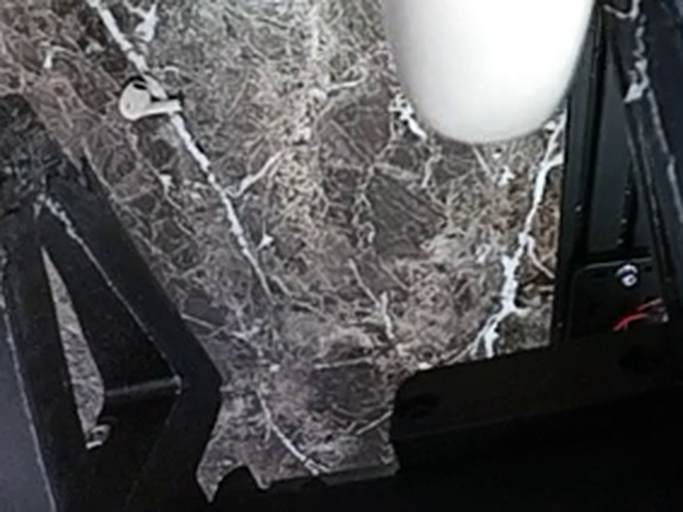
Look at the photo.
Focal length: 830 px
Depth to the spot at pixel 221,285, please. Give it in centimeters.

51.0 cm

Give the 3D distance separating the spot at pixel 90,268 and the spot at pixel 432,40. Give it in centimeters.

7.1 cm

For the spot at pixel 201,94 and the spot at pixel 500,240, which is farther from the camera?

the spot at pixel 500,240

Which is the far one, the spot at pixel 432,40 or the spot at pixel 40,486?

the spot at pixel 40,486

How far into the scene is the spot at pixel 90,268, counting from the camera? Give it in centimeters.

12.8 cm

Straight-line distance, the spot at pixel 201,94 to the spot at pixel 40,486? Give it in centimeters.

32.4 cm

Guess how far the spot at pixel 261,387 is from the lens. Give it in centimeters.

59.0 cm

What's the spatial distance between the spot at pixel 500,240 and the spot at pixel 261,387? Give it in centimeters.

21.0 cm

